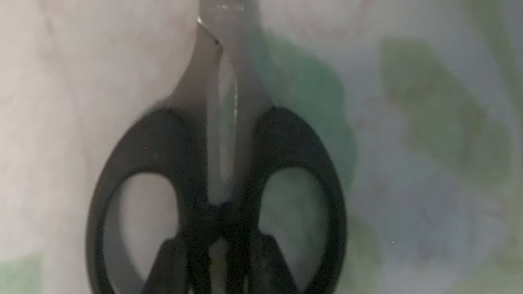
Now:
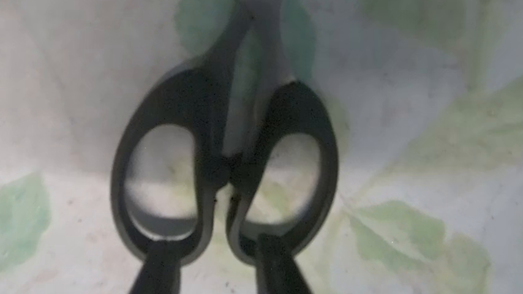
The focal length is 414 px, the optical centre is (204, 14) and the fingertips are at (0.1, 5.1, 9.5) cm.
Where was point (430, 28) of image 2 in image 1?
[474, 168]
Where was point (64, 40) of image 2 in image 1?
[103, 112]
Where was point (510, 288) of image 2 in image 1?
out of view
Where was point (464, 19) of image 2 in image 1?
[509, 165]
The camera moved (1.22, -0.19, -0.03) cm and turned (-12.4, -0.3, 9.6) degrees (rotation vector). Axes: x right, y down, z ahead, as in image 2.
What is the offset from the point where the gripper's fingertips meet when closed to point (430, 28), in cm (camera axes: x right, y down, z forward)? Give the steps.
In image 1: (474, 168)
Lens distortion: small
Corrected for the turn = (474, 168) rotated by (12.4, 0.3, -9.6) degrees = (479, 28)
Disparity in x = 479 - 430 = 49 px
Pixels from centre = 479 - 204 = 275 px
Depth = (focal length * move right - pixels from centre * move ahead) / disparity = (414 * 1.22 - 275 * (-0.03)) / 49 = (505.08 - (-8.25)) / 49 = 513.33 / 49 = 10.5 cm
Right of the camera = (x - centre x) * depth / focal length = (430 - 204) * 10.5 / 414 = 5.7 cm
Down from the camera = (y - centre y) * depth / focal length = (28 - 14) * 10.5 / 414 = 0.4 cm
From the fingertips = (right, down, depth) - fingertips = (5.7, 0.4, 10.5) - (0.1, 5.1, 9.5) = (5.6, -4.7, 1.0) cm
Between the fingers? no
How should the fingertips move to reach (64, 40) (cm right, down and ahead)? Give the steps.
In image 1: (103, 112)
Lens distortion: small
Corrected for the turn = (103, 112) rotated by (12.4, 0.3, -9.6) degrees = (118, 36)
Disparity in x = 118 - 64 = 54 px
Pixels from centre = 118 - 204 = -86 px
Depth = (focal length * move right - pixels from centre * move ahead) / disparity = (414 * 1.22 - (-86) * (-0.03)) / 54 = (505.08 - 2.58) / 54 = 502.5 / 54 = 9.3 cm
Right of the camera = (x - centre x) * depth / focal length = (64 - 204) * 9.3 / 414 = -3.1 cm
Down from the camera = (y - centre y) * depth / focal length = (40 - 14) * 9.3 / 414 = 0.6 cm
From the fingertips = (right, down, depth) - fingertips = (-3.1, 0.6, 9.3) - (0.1, 5.1, 9.5) = (-3.2, -4.5, -0.2) cm
Between the fingers? no
